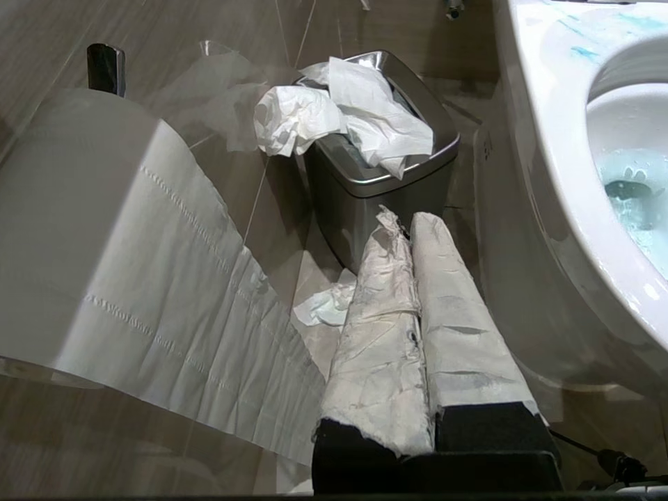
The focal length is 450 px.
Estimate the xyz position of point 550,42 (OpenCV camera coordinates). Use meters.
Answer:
(0.235, -0.226, 0.480)

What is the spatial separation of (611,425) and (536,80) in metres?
0.535

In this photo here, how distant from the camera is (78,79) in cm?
25.9

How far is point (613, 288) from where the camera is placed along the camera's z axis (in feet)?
1.113

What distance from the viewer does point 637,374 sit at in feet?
1.267

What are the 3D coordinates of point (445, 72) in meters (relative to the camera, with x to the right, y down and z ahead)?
(0.259, -0.411, 1.038)

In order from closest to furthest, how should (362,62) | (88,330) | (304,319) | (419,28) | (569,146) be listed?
1. (88,330)
2. (569,146)
3. (362,62)
4. (304,319)
5. (419,28)

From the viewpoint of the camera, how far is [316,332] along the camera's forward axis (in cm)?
78.4

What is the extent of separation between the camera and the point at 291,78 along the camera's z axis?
67.6 centimetres

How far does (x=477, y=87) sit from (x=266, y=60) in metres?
0.652

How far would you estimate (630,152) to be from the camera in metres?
0.577

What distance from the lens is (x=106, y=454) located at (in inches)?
12.17

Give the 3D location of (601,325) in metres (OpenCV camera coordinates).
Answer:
(0.235, 0.065, 0.382)

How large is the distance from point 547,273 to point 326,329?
401 millimetres

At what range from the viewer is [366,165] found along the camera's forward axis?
578mm

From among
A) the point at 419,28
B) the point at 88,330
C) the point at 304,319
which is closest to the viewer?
the point at 88,330

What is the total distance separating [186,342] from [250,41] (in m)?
0.394

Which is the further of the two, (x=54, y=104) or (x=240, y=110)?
(x=240, y=110)

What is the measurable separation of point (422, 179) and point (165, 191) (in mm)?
435

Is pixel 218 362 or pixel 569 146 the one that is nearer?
pixel 218 362

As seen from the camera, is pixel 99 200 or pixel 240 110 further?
pixel 240 110

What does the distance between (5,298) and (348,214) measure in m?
0.502

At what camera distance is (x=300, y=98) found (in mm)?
615
